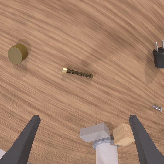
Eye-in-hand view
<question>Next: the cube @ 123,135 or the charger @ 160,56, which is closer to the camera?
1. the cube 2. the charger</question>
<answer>2</answer>
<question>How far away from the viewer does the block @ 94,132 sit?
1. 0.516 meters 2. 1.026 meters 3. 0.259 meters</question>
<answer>3</answer>
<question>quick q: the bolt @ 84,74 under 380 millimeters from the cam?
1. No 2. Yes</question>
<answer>2</answer>
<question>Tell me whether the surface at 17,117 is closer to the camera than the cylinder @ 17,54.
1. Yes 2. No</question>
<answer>2</answer>
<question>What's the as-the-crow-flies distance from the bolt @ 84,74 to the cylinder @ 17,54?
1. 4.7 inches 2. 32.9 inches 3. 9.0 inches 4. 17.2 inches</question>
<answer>1</answer>
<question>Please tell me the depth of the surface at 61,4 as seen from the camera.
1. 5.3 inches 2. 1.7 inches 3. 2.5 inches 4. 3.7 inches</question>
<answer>1</answer>
